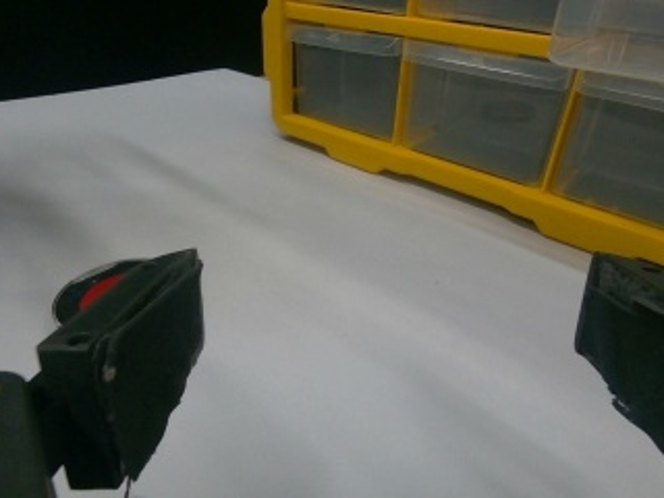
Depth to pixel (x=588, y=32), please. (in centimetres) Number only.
20.5
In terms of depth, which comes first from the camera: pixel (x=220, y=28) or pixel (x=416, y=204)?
pixel (x=416, y=204)
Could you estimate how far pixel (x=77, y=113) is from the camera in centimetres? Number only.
49.1
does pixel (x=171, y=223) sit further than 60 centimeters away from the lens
Nope
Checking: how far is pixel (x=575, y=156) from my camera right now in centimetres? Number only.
27.9
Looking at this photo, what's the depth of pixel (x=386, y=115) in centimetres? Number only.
36.3
